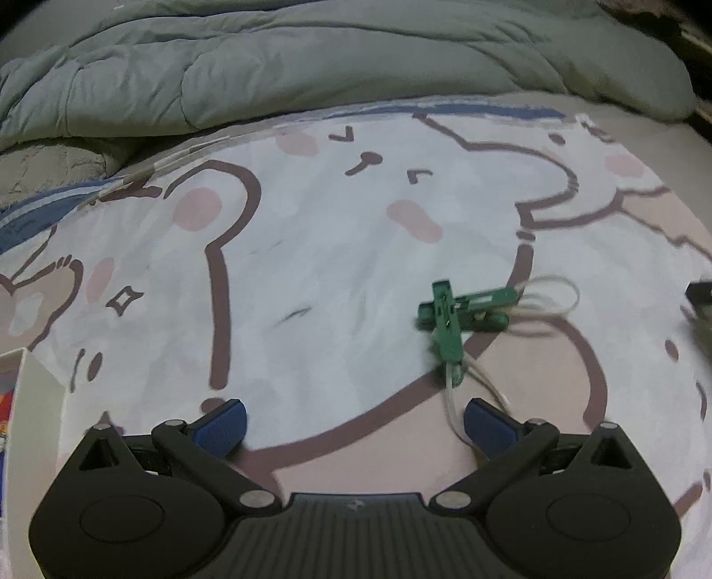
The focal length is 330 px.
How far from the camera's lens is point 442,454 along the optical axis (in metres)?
0.136

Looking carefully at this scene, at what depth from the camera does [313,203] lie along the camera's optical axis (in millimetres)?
231

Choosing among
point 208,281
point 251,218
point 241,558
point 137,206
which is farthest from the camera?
point 137,206

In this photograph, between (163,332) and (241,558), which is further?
(163,332)

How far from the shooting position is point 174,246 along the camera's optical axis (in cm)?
22.3

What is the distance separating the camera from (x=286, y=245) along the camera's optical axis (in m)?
0.213

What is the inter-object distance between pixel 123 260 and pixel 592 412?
0.343 metres

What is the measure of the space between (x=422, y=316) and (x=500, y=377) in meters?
0.051

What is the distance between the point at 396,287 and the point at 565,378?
4.29 inches

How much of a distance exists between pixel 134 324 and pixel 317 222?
0.482ft

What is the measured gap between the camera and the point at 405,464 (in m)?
0.135

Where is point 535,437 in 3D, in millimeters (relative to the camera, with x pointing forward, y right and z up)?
(82, 51, -32)

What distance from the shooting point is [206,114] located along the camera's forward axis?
14.74 inches

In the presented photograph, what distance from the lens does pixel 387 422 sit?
0.147m

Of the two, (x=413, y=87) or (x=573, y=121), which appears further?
(x=413, y=87)

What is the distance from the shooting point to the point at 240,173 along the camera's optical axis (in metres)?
0.248

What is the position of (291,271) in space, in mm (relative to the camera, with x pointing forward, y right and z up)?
(202, -40, 34)

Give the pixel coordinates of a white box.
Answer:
(40, 401)
